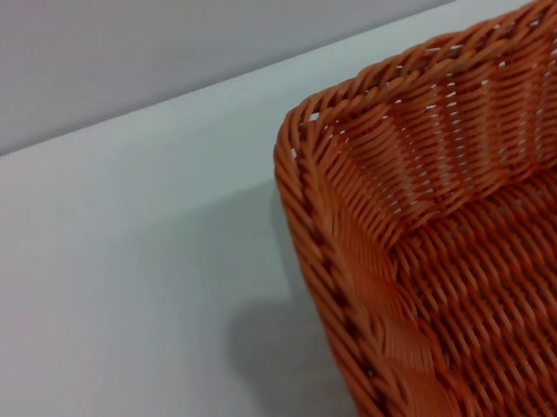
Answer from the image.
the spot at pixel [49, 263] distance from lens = 38.4 cm
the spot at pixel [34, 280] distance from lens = 38.0 cm
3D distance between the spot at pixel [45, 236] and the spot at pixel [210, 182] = 12.7 cm
